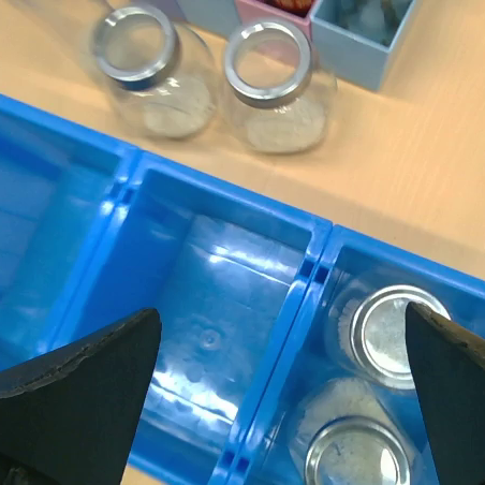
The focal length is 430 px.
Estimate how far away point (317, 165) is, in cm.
41.0
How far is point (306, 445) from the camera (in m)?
0.29
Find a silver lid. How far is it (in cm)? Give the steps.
Position in the image: (356, 472)
Edges: (305, 465), (409, 465)
Size in pixels = 409 - 305 = 104 px
True size: about 6.6 cm
Distance from the camera = focal length * true size / size in pixels = 430 * 6.6 / 104 = 27.3 cm
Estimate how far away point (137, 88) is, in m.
0.34
